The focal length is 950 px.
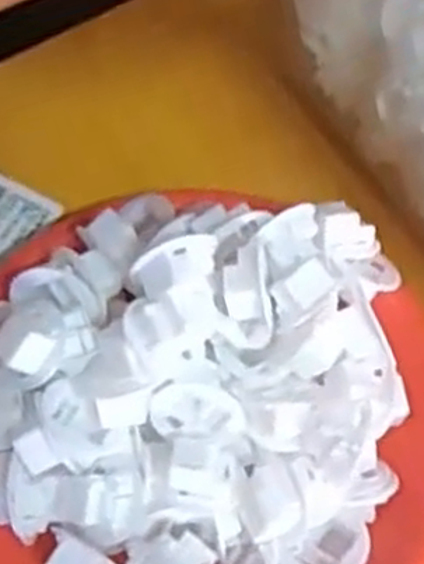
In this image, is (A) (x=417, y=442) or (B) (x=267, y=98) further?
(B) (x=267, y=98)

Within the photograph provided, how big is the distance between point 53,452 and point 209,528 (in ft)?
0.20

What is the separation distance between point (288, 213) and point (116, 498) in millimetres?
120

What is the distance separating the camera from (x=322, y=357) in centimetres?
34.5

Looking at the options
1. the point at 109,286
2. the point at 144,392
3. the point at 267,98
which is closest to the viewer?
the point at 144,392

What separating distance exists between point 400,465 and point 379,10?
17.7cm

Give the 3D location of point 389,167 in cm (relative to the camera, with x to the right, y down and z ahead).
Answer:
(7.5, -4.8, 41.2)

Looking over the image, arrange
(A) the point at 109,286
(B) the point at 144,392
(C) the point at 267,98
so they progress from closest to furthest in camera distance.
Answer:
(B) the point at 144,392
(A) the point at 109,286
(C) the point at 267,98

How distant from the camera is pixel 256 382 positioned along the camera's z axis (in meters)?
0.34

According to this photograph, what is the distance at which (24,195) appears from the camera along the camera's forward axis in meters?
0.43

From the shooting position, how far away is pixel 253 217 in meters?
0.35

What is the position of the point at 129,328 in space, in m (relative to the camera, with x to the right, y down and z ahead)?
(-0.029, 0.016, 0.329)

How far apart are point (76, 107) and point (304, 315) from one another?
0.618 feet

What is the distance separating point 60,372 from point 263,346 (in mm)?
74

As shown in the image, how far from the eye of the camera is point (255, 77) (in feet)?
1.55

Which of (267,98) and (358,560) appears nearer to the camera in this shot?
(358,560)

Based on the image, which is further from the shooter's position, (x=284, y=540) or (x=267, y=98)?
(x=267, y=98)

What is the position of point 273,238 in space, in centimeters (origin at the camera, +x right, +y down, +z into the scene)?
(2.2, -1.5, 34.8)

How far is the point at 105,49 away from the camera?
473 millimetres

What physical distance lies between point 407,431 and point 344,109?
0.478ft

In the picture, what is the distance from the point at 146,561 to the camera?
0.32m

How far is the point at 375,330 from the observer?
349 millimetres

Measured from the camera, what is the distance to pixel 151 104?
1.543 feet
